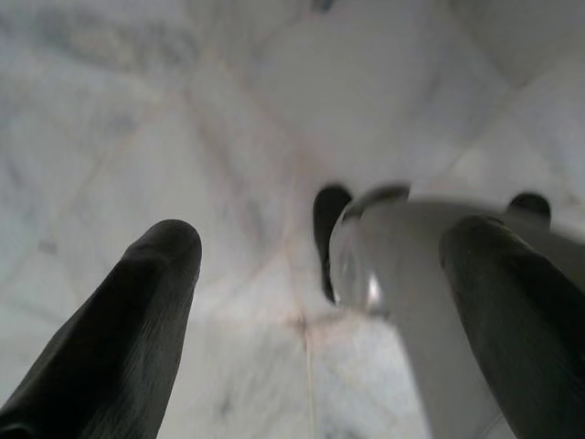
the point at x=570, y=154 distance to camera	56.4 cm
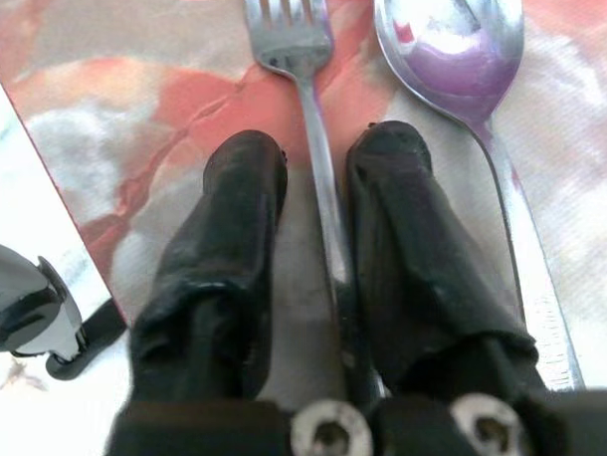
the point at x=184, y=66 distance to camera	11.6 cm
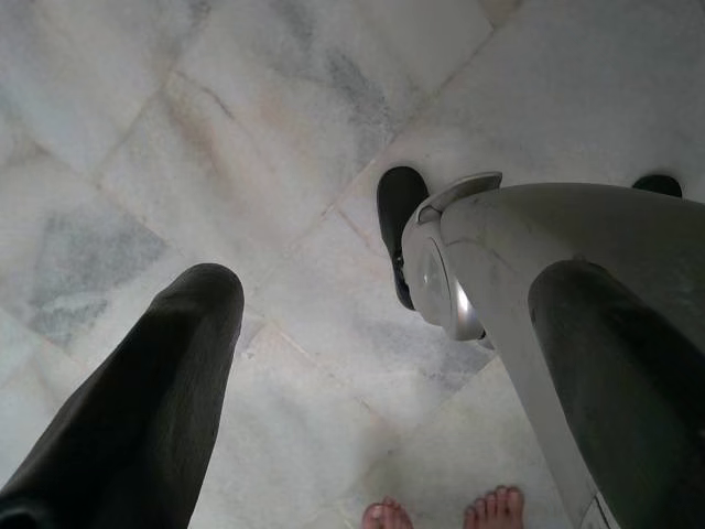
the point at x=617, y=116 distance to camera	54.5 cm
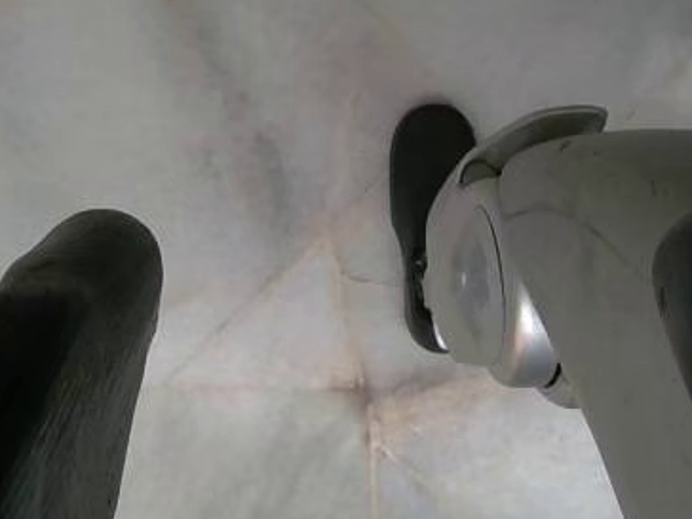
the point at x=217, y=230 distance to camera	59.7 cm
